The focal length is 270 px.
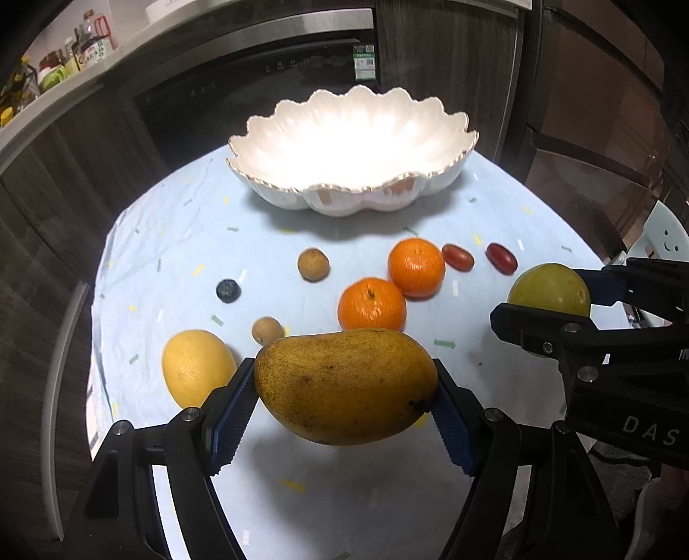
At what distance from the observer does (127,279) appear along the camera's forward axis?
0.244 metres

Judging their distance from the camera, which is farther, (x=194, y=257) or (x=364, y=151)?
(x=364, y=151)

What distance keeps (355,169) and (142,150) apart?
0.631m

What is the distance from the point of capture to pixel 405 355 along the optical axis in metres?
0.093

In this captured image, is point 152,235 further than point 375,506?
Yes

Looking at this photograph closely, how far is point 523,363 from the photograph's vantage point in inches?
6.28

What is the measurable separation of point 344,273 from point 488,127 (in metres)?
0.593

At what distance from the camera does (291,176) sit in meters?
0.297

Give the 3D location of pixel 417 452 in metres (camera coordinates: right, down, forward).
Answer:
(0.048, 0.100, 0.140)

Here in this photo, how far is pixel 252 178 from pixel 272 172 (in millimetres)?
104

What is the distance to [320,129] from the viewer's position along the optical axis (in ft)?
1.100

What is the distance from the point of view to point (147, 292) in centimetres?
23.1

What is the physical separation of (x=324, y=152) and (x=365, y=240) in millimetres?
173

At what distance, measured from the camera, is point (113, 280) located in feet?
0.804

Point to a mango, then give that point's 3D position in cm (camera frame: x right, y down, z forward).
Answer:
(347, 386), at (0.2, 3.2, 8.8)

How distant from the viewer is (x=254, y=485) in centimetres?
13.5

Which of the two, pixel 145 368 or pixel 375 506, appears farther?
pixel 145 368

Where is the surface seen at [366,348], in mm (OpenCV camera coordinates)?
(9, 20, 96)
